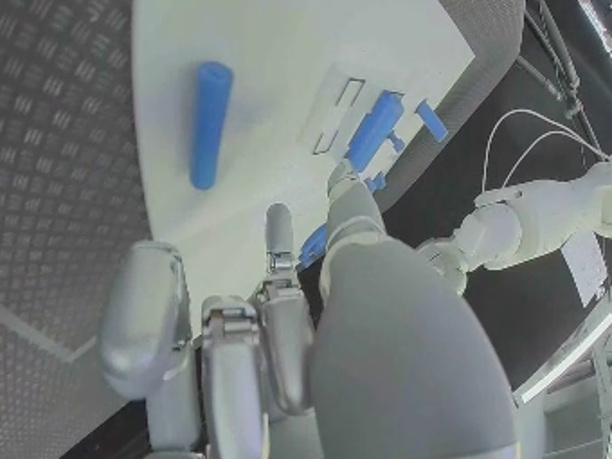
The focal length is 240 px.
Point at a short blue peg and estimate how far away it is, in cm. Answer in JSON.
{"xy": [209, 125], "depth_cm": 8.6}
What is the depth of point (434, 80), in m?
0.24
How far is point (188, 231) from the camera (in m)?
0.15
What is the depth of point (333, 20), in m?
0.10
